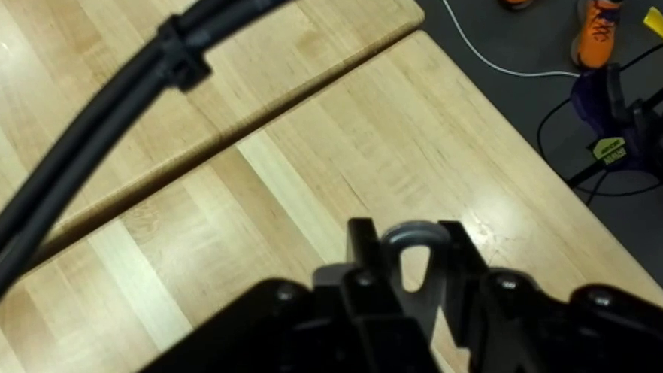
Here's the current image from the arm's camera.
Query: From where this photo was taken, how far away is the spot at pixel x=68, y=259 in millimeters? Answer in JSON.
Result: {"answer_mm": 385}
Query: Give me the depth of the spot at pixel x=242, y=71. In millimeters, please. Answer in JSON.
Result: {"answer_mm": 454}
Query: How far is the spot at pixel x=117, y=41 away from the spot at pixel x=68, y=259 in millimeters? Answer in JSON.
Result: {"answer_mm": 181}
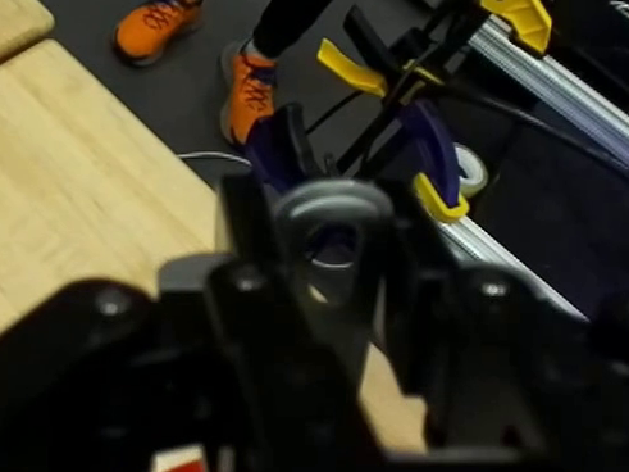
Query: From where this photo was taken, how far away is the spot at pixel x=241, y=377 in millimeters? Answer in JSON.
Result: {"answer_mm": 101}
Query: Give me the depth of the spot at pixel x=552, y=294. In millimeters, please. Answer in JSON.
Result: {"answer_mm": 745}
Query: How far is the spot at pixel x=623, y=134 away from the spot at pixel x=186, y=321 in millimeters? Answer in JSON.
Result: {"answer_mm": 787}
